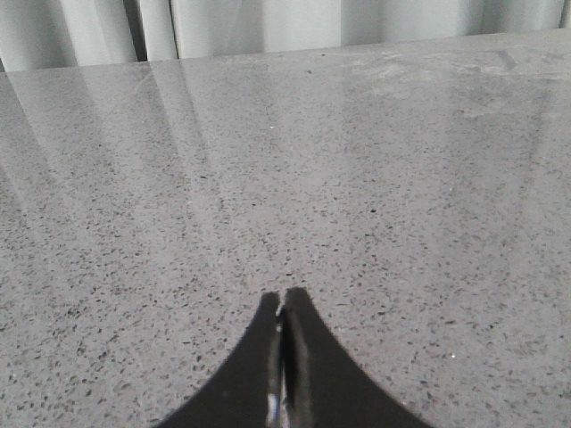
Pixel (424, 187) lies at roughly 27.9 cm from the camera.
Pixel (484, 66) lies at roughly 48.1 cm from the camera.
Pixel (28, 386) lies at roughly 17.7 cm from the camera.
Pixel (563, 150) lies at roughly 30.6 cm from the camera.
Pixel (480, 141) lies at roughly 32.8 cm from the camera.
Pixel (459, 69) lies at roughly 47.9 cm from the camera.
